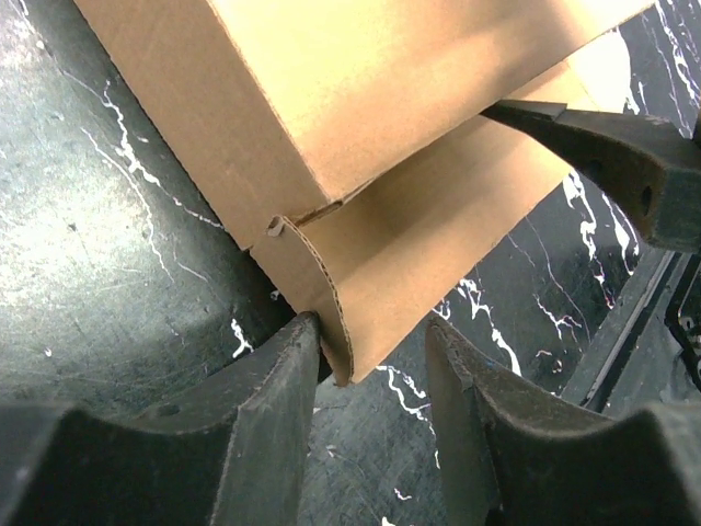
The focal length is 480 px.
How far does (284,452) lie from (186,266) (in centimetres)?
7.7

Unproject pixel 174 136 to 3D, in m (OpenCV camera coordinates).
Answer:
(-0.054, -0.039, 0.150)

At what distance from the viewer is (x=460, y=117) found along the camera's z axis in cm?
14.4

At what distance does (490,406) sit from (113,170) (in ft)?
0.425

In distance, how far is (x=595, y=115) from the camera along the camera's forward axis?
16.2 cm

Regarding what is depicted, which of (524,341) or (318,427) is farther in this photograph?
(524,341)

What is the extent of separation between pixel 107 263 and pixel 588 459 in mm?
138

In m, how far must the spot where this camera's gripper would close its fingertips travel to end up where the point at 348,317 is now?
0.029

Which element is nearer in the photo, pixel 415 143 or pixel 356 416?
pixel 415 143

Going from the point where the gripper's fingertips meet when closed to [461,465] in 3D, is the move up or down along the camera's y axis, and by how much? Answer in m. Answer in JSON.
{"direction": "down", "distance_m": 0.019}

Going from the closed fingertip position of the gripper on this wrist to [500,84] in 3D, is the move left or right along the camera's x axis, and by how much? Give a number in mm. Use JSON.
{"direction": "right", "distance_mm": 44}

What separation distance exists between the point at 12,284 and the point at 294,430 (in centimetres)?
8.6

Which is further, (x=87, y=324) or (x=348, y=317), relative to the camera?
(x=348, y=317)

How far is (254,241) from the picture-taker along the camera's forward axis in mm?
153

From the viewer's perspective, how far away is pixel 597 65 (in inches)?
12.54

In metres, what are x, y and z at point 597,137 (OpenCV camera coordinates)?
(0.077, -0.039, 0.142)

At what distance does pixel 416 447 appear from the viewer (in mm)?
190

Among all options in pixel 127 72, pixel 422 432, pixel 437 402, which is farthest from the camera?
pixel 422 432

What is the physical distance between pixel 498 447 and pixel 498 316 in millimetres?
176

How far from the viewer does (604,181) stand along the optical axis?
0.472ft

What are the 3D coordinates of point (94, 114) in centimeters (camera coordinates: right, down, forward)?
(-7.7, -4.5, 14.7)

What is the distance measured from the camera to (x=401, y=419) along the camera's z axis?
7.43 inches

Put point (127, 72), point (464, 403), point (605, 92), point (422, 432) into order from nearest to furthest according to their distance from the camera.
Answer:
point (464, 403) → point (127, 72) → point (422, 432) → point (605, 92)

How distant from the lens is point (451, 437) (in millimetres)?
98

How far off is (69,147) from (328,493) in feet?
0.457

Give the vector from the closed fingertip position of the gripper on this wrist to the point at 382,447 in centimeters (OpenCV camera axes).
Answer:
(0.6, 5.2, 3.3)

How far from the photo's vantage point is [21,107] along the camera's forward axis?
0.451ft
